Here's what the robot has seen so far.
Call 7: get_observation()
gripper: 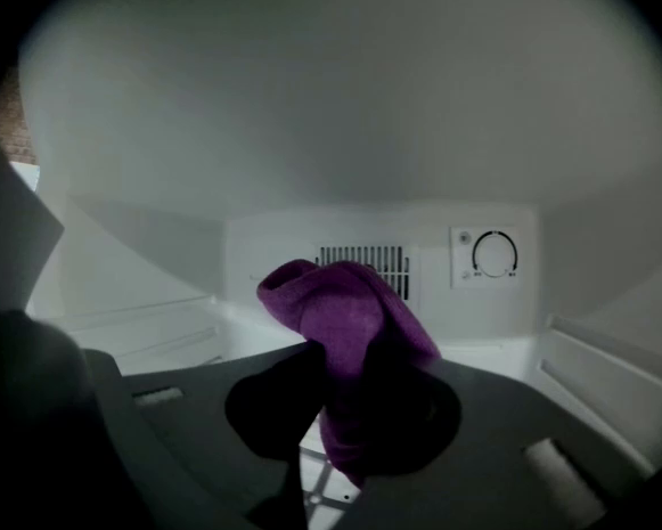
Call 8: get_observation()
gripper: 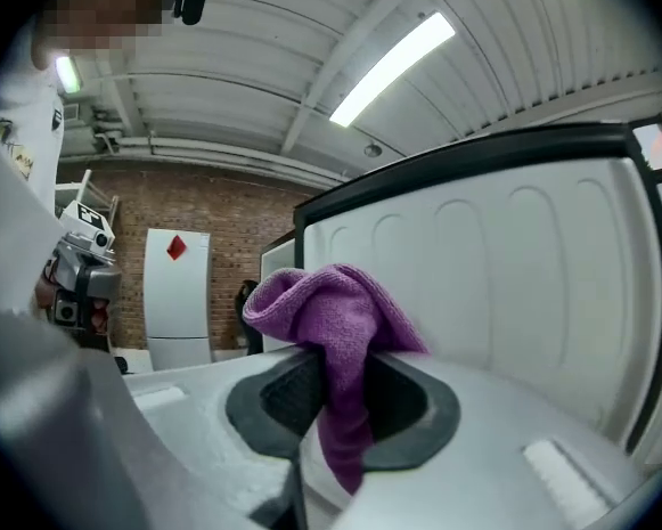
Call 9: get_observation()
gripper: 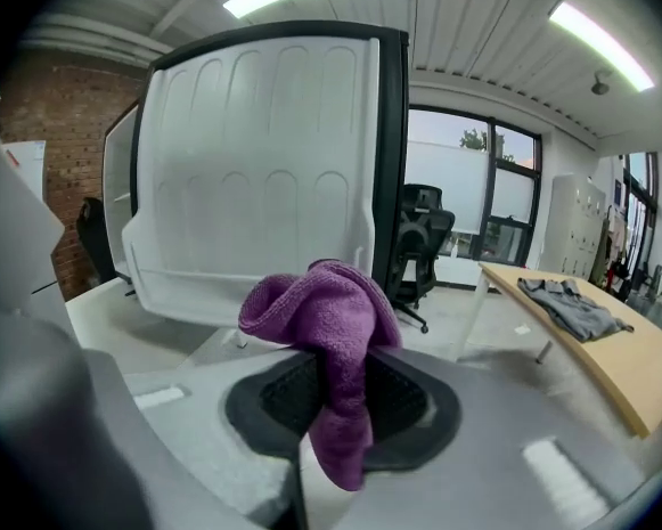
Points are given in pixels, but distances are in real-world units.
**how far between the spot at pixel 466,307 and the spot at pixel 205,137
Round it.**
Best guess: 223 cm.

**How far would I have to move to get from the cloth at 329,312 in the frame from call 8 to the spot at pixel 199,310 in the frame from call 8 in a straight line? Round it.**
It's about 147 cm.

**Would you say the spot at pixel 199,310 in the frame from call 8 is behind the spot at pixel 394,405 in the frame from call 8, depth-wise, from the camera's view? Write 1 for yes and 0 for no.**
1

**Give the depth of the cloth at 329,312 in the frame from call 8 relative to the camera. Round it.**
Depth: 9 cm.

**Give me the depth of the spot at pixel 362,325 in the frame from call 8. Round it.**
Around 9 cm.

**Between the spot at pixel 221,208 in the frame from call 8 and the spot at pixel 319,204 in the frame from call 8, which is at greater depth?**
The farther one is the spot at pixel 221,208 in the frame from call 8.

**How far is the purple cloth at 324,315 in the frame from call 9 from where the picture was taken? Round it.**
Approximately 9 cm.

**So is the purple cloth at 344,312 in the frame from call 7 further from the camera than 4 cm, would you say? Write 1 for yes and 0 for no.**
1

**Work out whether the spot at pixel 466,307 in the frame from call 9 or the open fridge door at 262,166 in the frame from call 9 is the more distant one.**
It would be the spot at pixel 466,307 in the frame from call 9.

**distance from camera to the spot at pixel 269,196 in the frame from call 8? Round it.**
204 cm.

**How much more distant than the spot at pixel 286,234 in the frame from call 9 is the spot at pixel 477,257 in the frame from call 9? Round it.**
Depth difference is 180 cm.

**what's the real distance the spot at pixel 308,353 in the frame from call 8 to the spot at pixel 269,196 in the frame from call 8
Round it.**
roughly 228 cm

